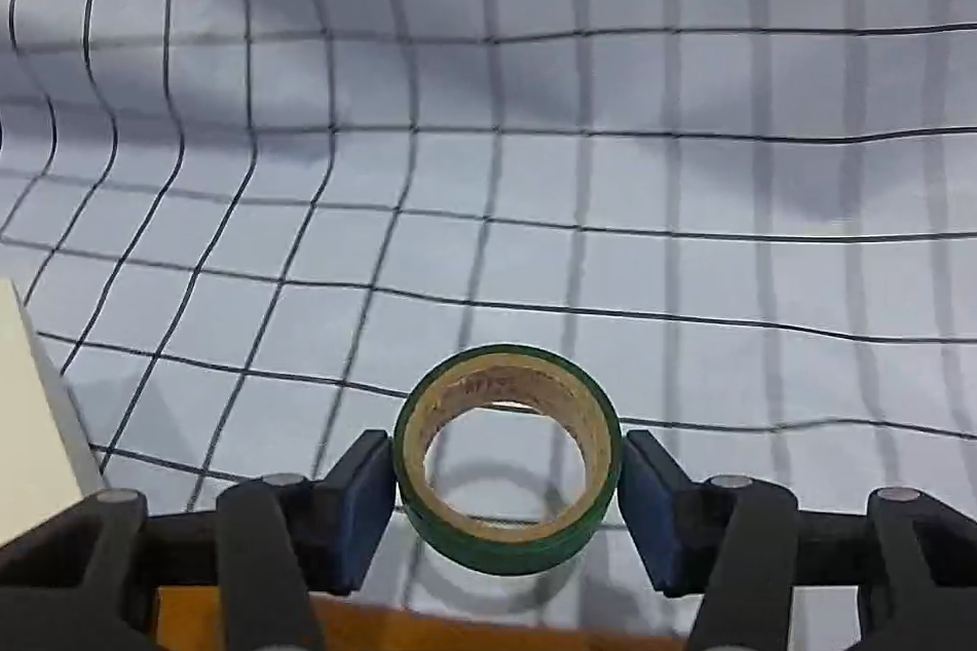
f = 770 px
If the robot picked up the tape roll, it would carry it to the black grid by moving it to the right in the frame.
The depth of the tape roll relative to the black grid, from the camera's perspective: closer.
The black grid is the target; the vertical direction the tape roll needs to travel in the image is up.
